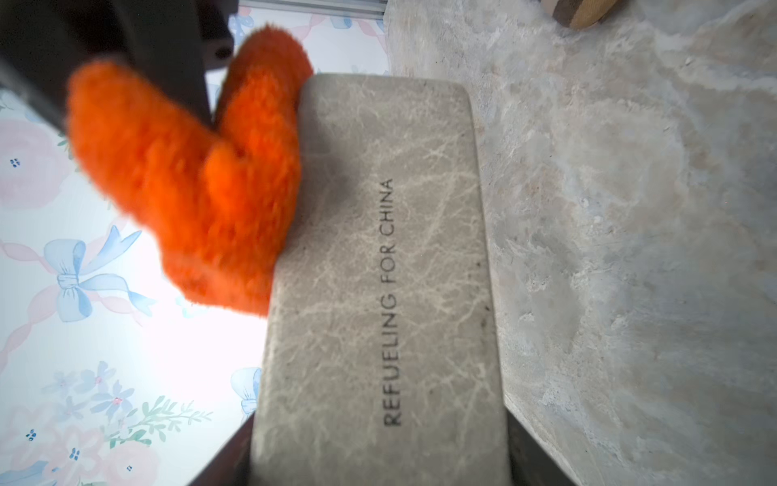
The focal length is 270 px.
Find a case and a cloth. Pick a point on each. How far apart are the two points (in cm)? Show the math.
Case: at (378, 295), depth: about 7.6 cm
Cloth: at (189, 189), depth: about 6.4 cm
Difference across the image: about 5.1 cm
Depth difference = 7.6 - 6.4 = 1.2 cm
Distance = sqrt(difference across the image^2 + depth difference^2) = sqrt(5.1^2 + 1.2^2) = 5.2 cm
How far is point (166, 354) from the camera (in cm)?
53.9
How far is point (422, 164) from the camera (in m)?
0.094
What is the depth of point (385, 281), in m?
0.077
